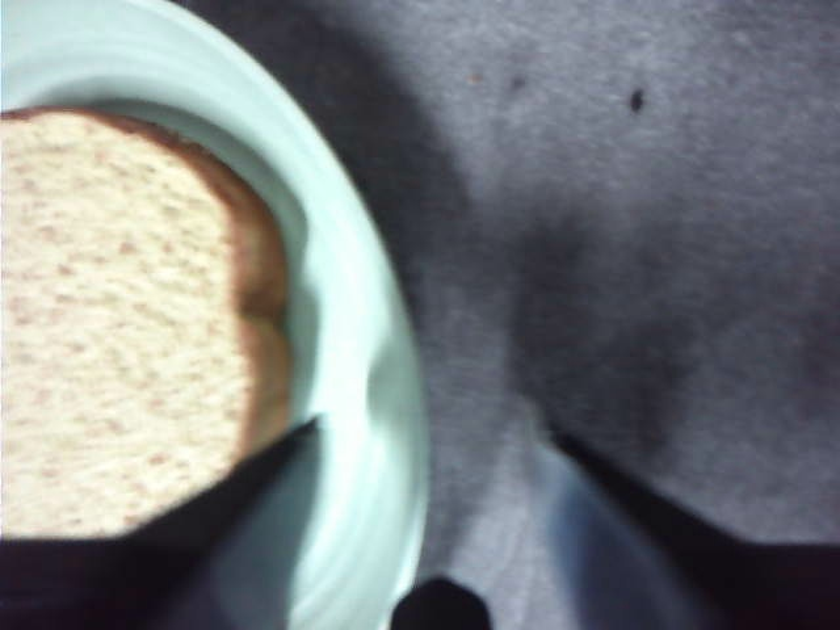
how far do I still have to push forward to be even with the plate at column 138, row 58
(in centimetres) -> 4 cm along the approach axis.
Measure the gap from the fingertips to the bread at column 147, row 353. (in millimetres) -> It's 73 mm.
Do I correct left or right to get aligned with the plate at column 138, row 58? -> Pretty sure it's left.
